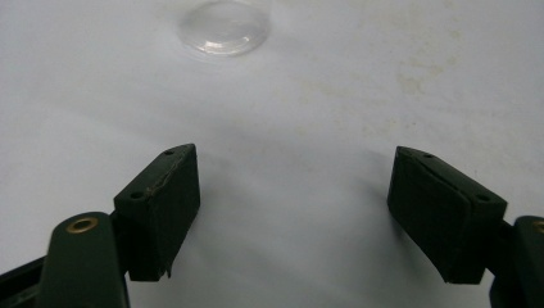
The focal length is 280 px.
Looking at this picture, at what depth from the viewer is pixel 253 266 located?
9.5cm

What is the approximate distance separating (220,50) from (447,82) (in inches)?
4.53

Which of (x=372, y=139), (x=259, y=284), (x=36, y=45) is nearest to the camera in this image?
(x=259, y=284)

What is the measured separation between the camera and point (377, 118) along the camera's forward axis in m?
0.126

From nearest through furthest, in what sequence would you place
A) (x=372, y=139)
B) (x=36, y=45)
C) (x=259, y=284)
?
1. (x=259, y=284)
2. (x=372, y=139)
3. (x=36, y=45)

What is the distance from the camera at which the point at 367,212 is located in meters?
0.105

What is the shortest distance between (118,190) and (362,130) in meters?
0.103

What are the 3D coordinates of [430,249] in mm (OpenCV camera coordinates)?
(42, 25, 73)

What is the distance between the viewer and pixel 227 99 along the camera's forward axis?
12.8 cm

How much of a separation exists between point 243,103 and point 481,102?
114 mm

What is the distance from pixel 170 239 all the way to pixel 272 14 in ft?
0.448

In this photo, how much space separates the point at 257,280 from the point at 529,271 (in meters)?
0.070

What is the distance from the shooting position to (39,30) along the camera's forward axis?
146mm

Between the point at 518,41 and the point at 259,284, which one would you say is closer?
the point at 259,284

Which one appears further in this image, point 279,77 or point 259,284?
point 279,77

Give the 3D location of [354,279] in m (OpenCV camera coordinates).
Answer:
(0.028, 0.042, 0.094)

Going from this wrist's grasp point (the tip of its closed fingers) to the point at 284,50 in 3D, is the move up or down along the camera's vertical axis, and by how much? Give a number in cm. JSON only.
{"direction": "up", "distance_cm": 6.0}

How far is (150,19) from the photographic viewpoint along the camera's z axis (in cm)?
15.3

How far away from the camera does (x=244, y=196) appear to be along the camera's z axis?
10.7 centimetres

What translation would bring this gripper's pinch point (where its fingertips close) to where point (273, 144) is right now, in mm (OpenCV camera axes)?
(-8, -11, 6)

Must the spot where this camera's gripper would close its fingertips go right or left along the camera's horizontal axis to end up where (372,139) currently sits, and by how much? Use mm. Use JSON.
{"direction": "right", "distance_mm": 35}

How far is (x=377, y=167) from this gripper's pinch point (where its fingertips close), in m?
0.035

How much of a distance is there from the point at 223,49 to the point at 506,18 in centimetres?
16.5

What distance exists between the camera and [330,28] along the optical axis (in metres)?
0.154

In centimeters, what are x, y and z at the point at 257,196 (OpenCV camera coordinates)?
(-0.5, 1.7, 10.7)

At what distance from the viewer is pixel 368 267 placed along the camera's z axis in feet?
0.315

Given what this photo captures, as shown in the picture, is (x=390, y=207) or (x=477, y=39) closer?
(x=390, y=207)
